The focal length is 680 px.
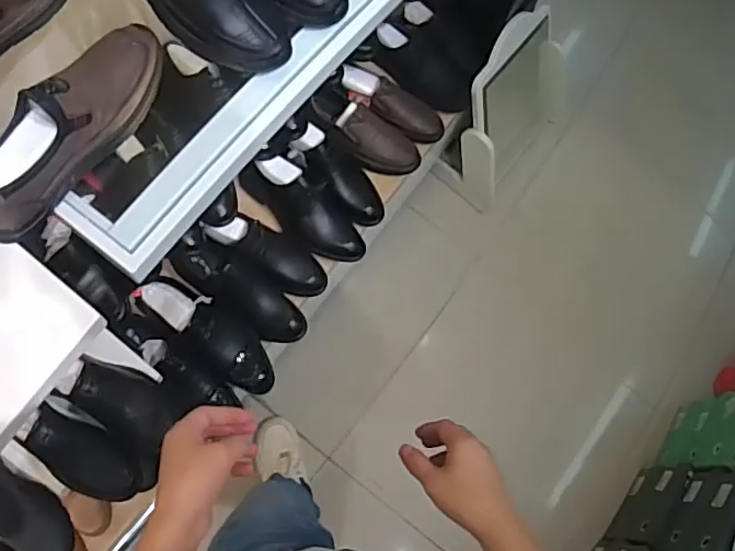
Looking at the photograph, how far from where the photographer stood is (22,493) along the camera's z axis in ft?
2.735

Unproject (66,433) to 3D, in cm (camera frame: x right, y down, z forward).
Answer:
(-40.3, 21.2, 83.2)

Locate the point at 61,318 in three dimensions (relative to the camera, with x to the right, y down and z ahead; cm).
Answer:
(-28.7, 3.7, 59.1)

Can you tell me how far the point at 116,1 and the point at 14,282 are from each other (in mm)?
535

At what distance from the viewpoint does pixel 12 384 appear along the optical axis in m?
0.578

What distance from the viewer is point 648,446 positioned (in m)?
1.485

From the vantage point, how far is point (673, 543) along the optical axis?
1.173 metres

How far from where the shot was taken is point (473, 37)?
1.355 metres

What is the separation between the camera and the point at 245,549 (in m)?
0.658

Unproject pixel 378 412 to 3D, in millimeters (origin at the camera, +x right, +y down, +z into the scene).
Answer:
(29, 306, 1503)

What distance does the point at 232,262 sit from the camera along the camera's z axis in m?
1.137

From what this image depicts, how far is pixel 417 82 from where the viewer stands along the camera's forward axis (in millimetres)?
1307

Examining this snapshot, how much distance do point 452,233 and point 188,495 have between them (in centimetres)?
123.9

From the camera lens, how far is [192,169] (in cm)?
67.1
